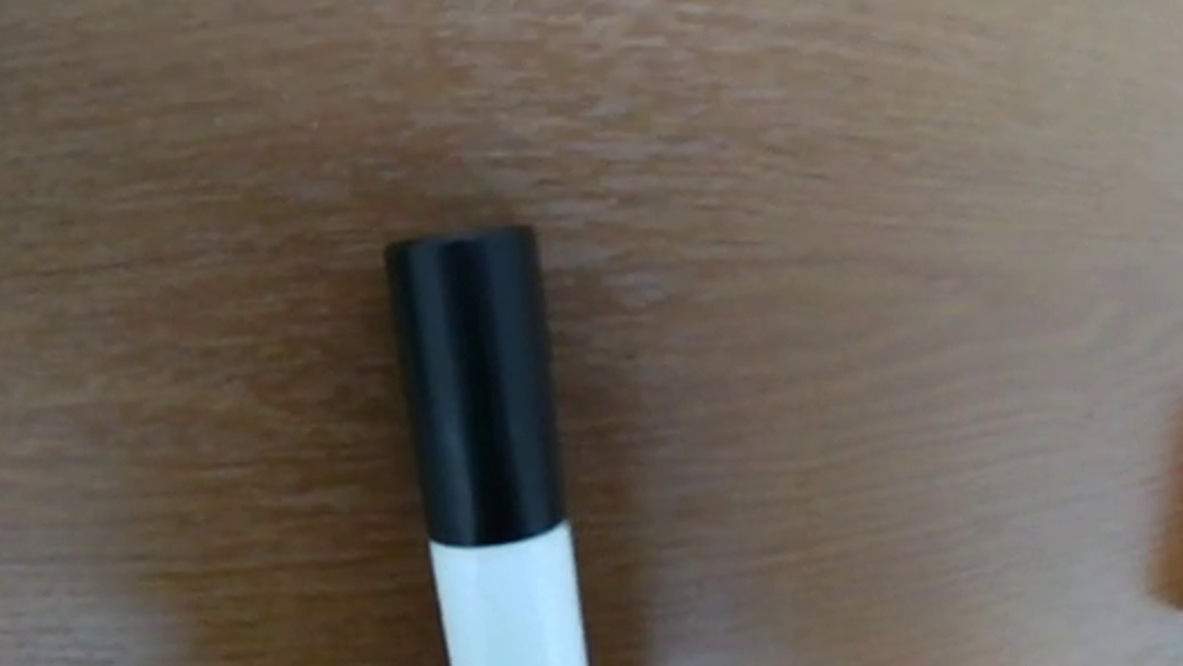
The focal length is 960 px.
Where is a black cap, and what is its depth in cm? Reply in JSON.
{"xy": [468, 292], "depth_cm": 9.0}
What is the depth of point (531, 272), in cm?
9.3
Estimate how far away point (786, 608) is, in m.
0.117
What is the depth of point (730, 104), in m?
0.105
